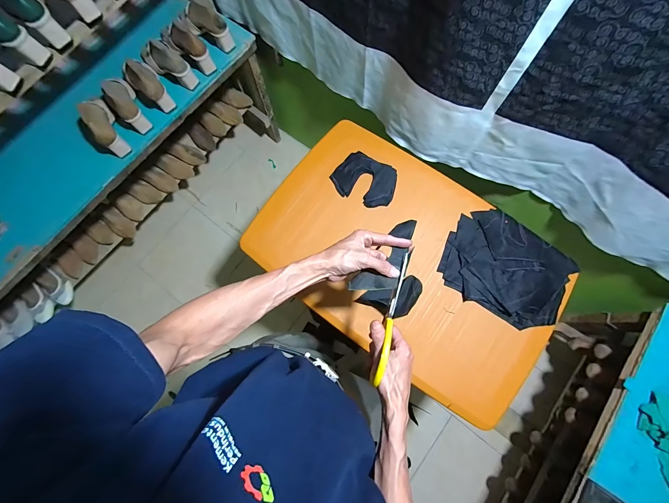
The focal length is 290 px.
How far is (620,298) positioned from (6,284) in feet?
6.297

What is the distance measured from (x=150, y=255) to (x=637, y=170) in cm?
189.8

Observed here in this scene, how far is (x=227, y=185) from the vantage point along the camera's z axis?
1.673 meters

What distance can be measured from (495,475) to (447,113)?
148.8 cm

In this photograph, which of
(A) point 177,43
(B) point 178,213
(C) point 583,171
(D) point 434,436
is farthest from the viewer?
(B) point 178,213

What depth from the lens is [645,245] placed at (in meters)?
0.740

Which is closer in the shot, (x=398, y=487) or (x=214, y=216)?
(x=398, y=487)

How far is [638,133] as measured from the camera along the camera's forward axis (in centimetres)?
57.5

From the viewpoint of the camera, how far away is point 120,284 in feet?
4.993

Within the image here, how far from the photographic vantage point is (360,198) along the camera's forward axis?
780 mm

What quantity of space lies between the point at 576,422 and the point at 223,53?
5.548ft

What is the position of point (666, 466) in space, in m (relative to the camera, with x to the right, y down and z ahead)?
(0.811, 0.526, 0.720)

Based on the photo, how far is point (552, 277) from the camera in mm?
724

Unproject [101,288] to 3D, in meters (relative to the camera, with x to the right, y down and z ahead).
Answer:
(-1.173, 0.184, 1.482)

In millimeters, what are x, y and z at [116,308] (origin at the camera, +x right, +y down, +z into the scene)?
(-1106, 289, 1497)

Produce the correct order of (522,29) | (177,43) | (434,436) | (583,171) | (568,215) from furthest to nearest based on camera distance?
(434,436) > (177,43) > (568,215) > (583,171) > (522,29)

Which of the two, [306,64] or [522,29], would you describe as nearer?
[522,29]

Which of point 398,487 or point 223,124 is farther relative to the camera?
point 223,124

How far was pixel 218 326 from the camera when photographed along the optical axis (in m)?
0.394

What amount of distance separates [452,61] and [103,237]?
145.4 centimetres

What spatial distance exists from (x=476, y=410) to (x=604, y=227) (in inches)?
23.17

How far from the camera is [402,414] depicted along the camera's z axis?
1.426 ft

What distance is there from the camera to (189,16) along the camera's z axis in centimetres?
101.9
